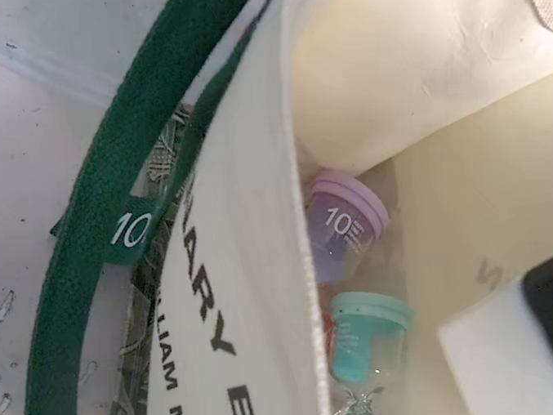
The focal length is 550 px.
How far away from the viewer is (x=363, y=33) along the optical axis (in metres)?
0.217

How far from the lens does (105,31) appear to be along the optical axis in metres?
0.338

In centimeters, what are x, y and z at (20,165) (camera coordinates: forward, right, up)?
(29.0, -12.1, 1.5)

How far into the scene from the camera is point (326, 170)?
0.858ft

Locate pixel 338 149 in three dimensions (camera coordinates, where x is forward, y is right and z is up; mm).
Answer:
(258, 30, 23)

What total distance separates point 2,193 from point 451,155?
20.9 centimetres

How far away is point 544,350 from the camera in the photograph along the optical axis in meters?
0.098

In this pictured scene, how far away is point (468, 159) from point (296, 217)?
6.96 inches

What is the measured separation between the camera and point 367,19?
8.34 inches

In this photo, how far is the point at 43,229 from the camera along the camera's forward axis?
28.4 centimetres

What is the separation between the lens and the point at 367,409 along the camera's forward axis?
24.8 cm

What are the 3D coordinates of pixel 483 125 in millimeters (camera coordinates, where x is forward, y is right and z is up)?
(232, 88, 31)

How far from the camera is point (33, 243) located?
10.99 inches

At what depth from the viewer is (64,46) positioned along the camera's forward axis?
32.3cm
